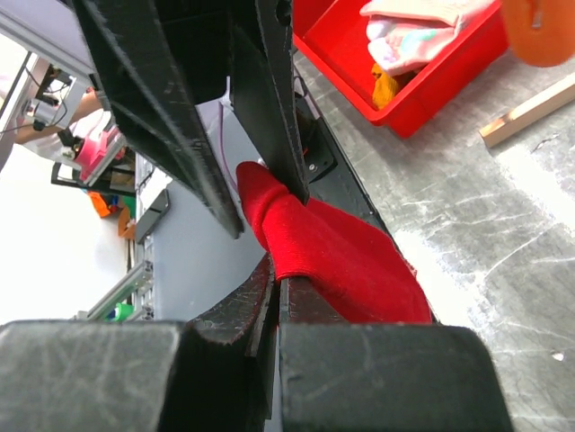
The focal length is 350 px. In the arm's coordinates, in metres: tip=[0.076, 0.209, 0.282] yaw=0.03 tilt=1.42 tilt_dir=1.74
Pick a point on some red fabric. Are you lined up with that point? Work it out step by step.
Red fabric: at (352, 263)
Going straight down, the gripper lands at: (484, 338)
Offset right in the image ~ 0.030 m (as if seen from straight overhead; perspective puts the point's pixel left of the landing spot)
Offset up in the image ~ -0.008 m (as if seen from straight overhead; perspective puts the point's pixel above the landing spot)
Image right, in the arm's axes = (cos(yaw), sin(yaw)) = (cos(0.03), sin(0.03)) = (1.000, 0.030)
Image up, in the arm's axes = (-sin(yaw), cos(yaw)) = (-0.030, 1.000)
Move = offset right * image right + offset up * image up = 0.030 * (1.000, 0.030) + (-0.008) * (-0.030, 1.000) = (0.030, -0.007) m
Goal = tip + move = (0.076, 0.209) + (0.030, -0.007) = (0.106, 0.202) m
Length of the move = sqrt(0.030**2 + (-0.007)**2) = 0.031 m
Lined up (within 0.02 m)? 0.031 >= 0.02, so no
